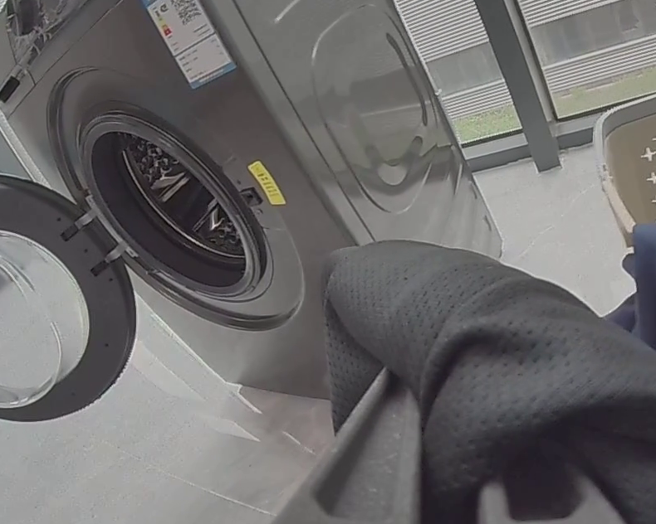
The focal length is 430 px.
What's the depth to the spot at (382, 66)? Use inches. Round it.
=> Depth: 22 in.
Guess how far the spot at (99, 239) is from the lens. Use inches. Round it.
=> That's 29 in.
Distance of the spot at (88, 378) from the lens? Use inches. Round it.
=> About 32 in.
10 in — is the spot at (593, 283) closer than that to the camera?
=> No
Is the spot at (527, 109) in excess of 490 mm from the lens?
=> Yes
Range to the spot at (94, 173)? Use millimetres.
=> Close to 640 mm.
